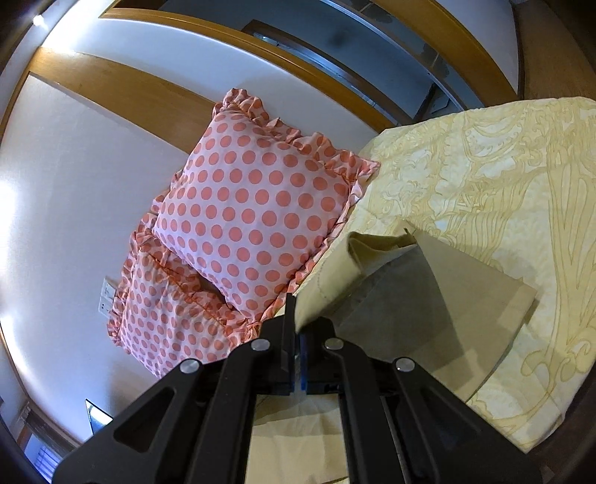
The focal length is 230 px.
how far is point 219,57 from point 237,337 in real life
Answer:
75.5 cm.
What distance separates point 237,337 from the camera?
Answer:
48.5 cm.
depth from camera for point 257,92
Answer:
51.2 cm.
Would point 424,298 be farther from the viewpoint than point 219,57? Answer yes or no.
Answer:
No.
If I'm looking through this camera, how far away is point 273,303?
Answer:
45.0 cm.
Which of point 252,104 and point 455,387 is at the front, depth-wise?
Answer:
Point 455,387.
Checking: how far is point 455,387 from point 424,298?
Answer:
7.7 cm.
